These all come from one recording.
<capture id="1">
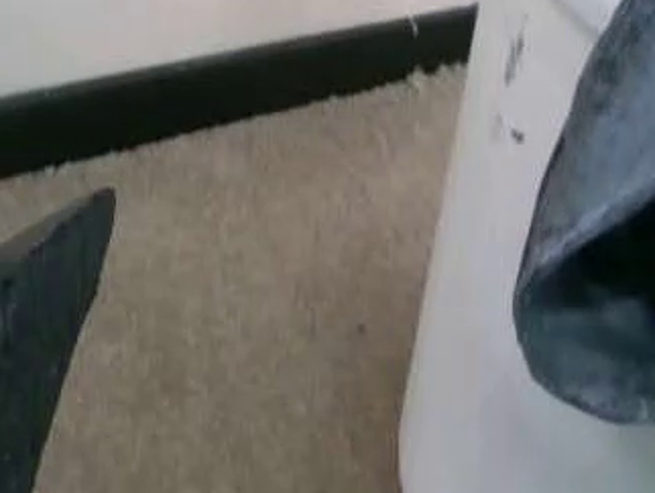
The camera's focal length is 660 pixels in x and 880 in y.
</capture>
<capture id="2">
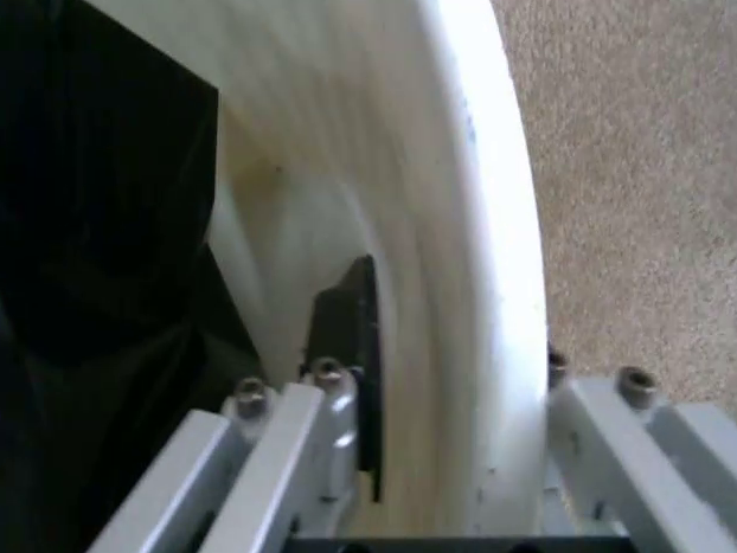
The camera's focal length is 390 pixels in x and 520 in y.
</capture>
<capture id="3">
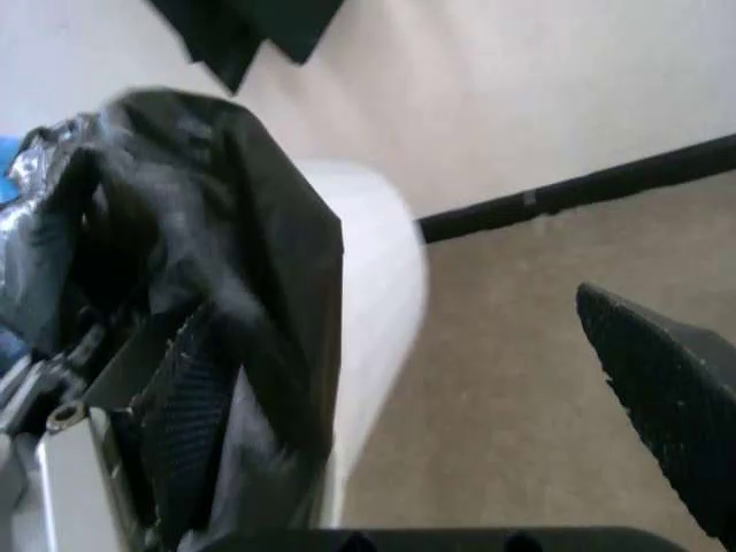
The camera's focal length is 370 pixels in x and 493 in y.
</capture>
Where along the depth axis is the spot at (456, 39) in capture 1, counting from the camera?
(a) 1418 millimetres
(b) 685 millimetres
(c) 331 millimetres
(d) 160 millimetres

(b) 685 millimetres

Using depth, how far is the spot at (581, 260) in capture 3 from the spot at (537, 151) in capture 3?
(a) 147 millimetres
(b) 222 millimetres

(a) 147 millimetres

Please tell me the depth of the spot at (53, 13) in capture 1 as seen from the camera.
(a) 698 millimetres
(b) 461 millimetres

(b) 461 millimetres

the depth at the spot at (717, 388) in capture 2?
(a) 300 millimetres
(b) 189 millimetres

(a) 300 millimetres

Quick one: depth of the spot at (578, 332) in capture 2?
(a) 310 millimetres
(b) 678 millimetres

(a) 310 millimetres

